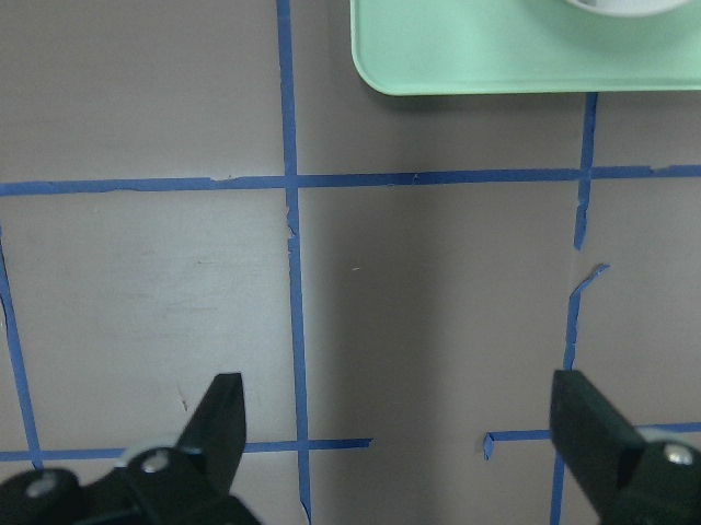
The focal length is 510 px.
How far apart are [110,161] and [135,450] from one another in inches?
9.95

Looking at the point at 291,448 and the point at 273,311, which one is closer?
the point at 273,311

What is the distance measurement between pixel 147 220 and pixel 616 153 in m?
0.377

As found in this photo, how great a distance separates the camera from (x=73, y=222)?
0.403 meters

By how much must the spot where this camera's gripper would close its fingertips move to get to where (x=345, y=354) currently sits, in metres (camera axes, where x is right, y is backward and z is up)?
(-0.023, -0.282, -0.043)

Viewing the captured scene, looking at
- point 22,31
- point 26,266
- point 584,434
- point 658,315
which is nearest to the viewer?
point 584,434

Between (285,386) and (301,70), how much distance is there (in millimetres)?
261

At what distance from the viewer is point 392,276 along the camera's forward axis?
0.426m

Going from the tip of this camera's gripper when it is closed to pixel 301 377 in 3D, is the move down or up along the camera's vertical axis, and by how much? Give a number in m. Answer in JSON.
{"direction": "down", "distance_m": 0.063}

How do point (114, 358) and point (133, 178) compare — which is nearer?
point (133, 178)

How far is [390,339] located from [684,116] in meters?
0.296

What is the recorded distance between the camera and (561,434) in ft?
0.449

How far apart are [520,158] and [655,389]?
0.249 meters

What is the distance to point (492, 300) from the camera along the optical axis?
43.5 cm

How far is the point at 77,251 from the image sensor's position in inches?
16.09

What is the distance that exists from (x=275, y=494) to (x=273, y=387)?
4.28 inches

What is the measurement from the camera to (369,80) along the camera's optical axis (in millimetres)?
380

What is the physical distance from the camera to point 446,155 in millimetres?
404

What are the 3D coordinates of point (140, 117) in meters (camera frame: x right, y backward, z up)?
(-0.166, -0.388, 0.109)

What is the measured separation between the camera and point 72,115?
38.5 cm

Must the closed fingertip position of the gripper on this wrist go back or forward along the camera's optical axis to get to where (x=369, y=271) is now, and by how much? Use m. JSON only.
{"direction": "forward", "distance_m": 0.265}

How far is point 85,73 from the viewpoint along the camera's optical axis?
37.9 cm

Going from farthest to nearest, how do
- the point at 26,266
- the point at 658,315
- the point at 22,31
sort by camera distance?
the point at 658,315, the point at 26,266, the point at 22,31

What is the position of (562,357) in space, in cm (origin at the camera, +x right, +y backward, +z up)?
(17.8, -45.0, -8.5)

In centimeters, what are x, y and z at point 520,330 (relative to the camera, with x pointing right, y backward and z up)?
(13.9, -44.2, -6.1)

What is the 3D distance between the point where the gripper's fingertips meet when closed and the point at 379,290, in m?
0.270
